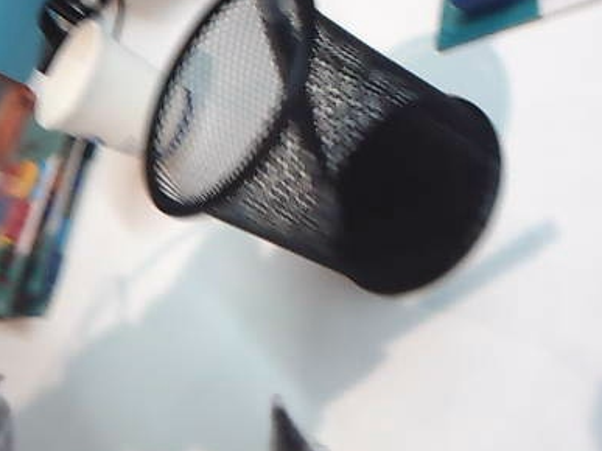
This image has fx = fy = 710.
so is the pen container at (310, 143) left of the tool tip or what No.
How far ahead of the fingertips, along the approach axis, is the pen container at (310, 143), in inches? 5 in.
